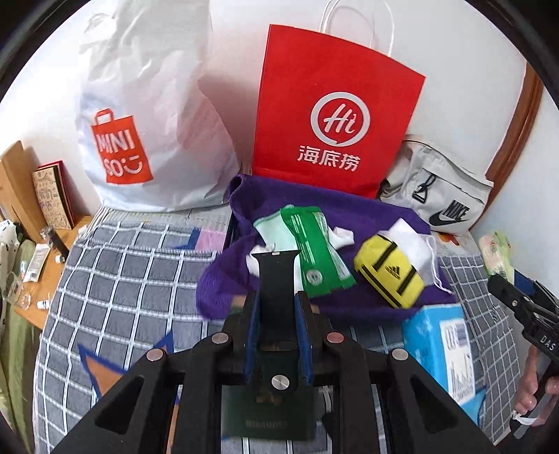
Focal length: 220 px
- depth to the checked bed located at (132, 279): 0.22 m
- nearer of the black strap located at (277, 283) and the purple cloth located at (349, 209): the black strap
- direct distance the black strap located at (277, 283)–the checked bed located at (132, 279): 0.20 m
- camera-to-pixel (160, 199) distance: 0.26 m
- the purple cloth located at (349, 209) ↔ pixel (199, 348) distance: 0.33 m
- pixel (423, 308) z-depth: 0.20 m
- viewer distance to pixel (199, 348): 0.07 m
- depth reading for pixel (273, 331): 0.11 m
